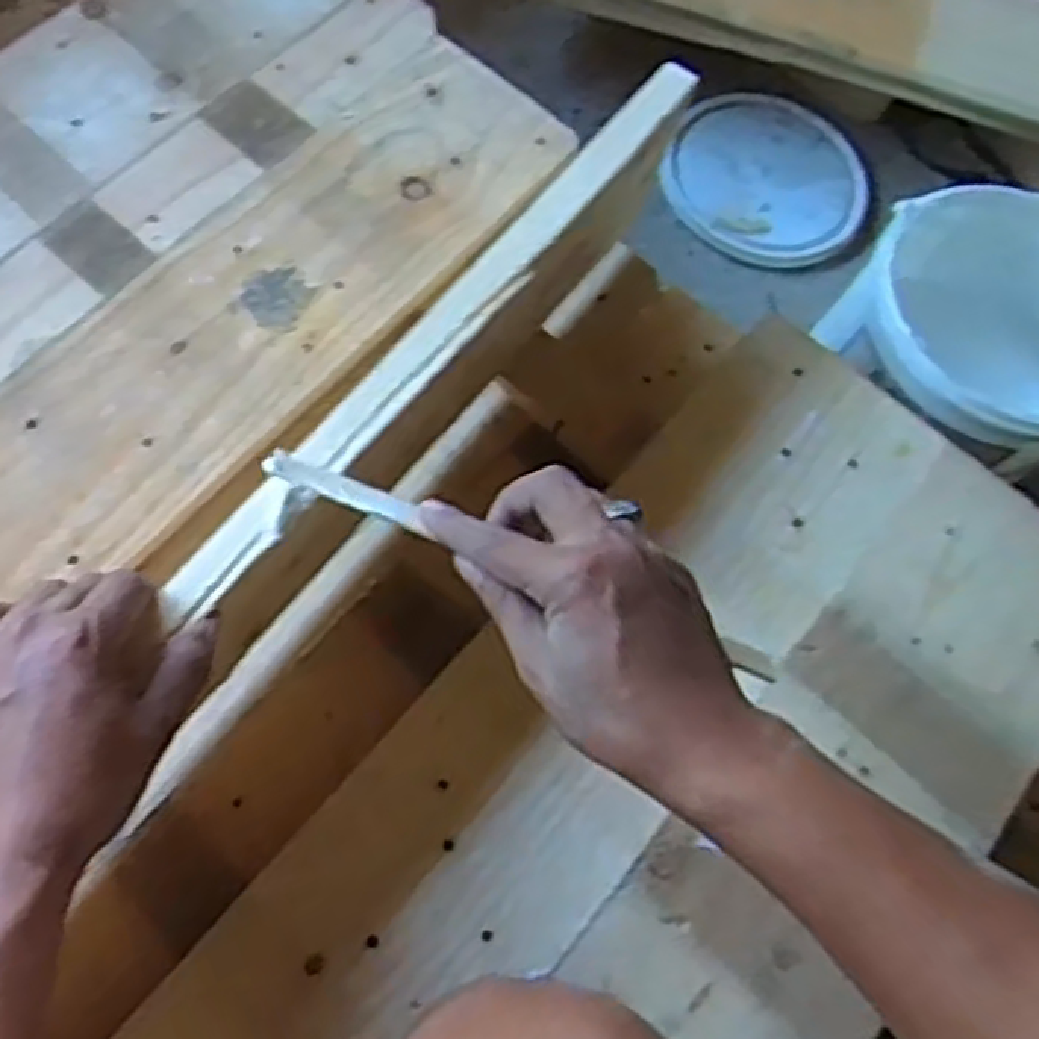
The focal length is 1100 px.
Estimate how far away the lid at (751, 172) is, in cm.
95.6
